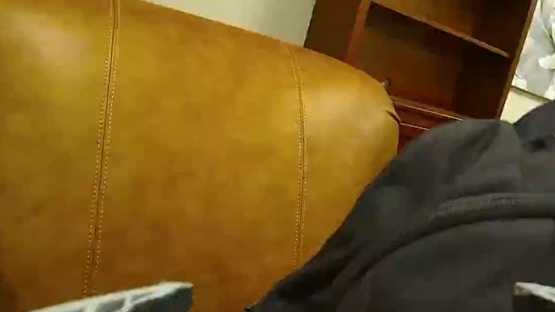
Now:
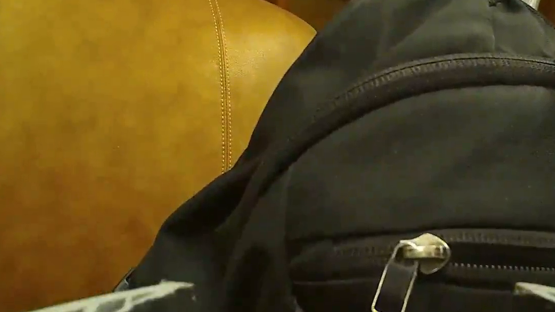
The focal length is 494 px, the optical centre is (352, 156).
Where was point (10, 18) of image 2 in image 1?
[126, 81]
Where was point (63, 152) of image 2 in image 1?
[166, 198]
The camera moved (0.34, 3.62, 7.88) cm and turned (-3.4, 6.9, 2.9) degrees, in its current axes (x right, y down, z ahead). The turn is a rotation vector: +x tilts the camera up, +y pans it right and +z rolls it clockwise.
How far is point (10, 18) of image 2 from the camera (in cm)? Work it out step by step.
Match in image 1: (126, 81)
Lens distortion: too large to triangulate
Depth by eye ~ 49.9 cm
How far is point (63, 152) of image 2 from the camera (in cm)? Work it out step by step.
Match in image 1: (166, 198)
Lens distortion: too large to triangulate
Depth by eye ~ 51.3 cm
